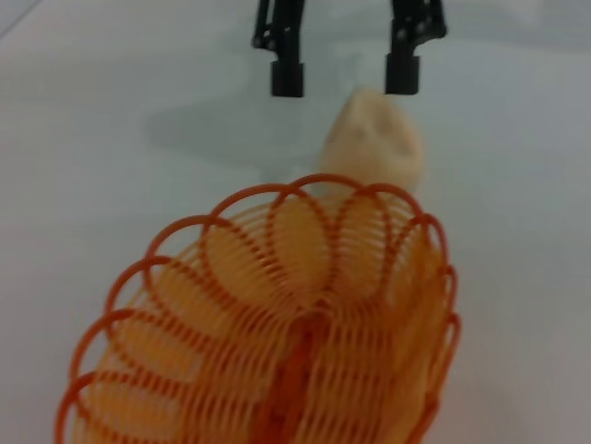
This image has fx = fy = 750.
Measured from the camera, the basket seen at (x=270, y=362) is 295 mm away.
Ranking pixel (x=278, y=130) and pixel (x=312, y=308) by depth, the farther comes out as pixel (x=278, y=130).
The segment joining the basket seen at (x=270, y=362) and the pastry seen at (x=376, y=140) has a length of 126 mm.
